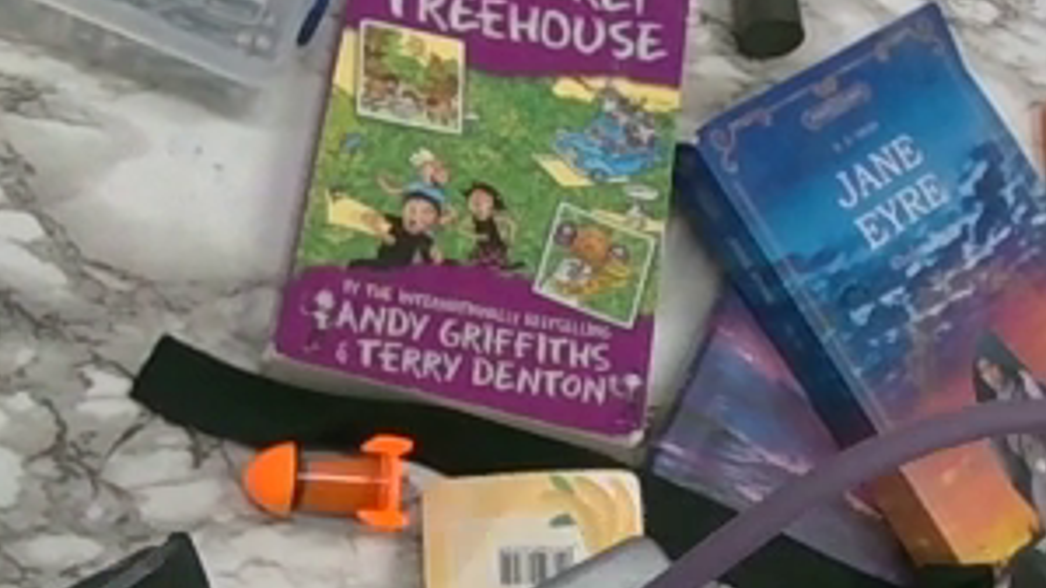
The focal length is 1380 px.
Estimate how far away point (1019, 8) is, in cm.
70.1
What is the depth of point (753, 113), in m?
0.53
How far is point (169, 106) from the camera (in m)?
0.47
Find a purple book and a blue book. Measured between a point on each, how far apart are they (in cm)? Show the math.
Purple book: pixel (488, 148), depth ≈ 49.4 cm
Blue book: pixel (918, 271), depth ≈ 55.2 cm
Difference across the image ≈ 17.0 cm
Depth difference = 55.2 − 49.4 = 5.8 cm
Distance = √(difference across the image² + depth difference²) = √(17.0² + 5.8²) = 18.0 cm
